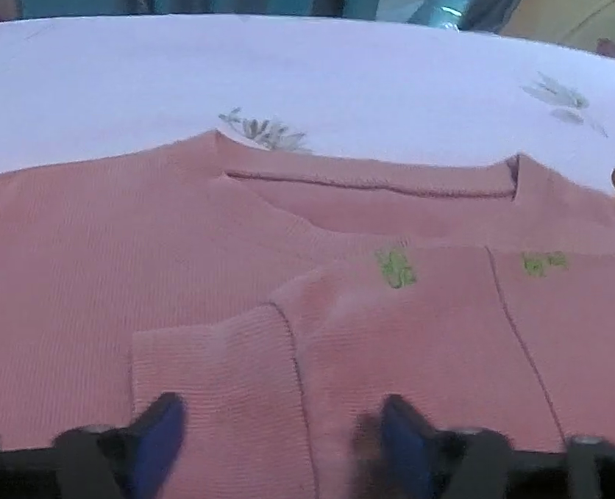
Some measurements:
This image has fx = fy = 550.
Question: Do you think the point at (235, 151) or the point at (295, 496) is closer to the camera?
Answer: Pretty sure it's the point at (295, 496).

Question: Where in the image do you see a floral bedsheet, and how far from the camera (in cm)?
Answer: (77, 94), 30 centimetres

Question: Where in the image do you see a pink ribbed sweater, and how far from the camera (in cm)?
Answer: (18, 307), 18 centimetres

